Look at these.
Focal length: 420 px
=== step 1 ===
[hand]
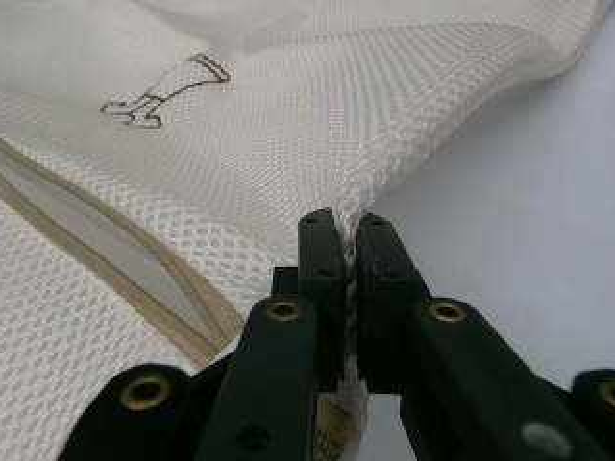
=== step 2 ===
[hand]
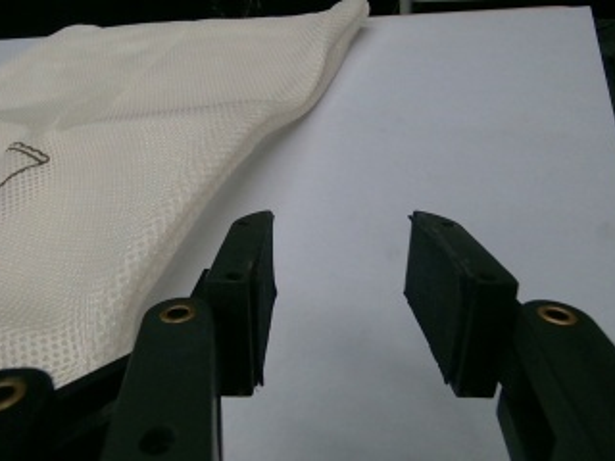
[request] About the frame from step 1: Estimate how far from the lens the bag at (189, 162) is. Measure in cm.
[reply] 20.1 centimetres
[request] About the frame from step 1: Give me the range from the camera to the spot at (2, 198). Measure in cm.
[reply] 16.9 centimetres
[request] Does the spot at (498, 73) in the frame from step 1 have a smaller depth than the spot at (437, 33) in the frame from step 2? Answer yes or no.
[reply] Yes
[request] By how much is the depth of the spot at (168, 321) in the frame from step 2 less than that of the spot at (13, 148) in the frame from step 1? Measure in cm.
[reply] 11.2 centimetres
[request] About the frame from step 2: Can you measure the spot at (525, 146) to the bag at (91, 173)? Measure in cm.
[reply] 26.6 centimetres
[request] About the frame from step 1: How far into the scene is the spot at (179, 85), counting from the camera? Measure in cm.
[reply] 25.0 centimetres
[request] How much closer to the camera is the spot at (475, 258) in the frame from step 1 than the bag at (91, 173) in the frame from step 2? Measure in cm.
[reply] 9.7 centimetres
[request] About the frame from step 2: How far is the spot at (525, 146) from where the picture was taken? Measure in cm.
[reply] 23.2 centimetres
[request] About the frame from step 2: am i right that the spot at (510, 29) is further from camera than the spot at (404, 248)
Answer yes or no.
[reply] Yes
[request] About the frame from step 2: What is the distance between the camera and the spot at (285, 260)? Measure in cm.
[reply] 20.3 centimetres
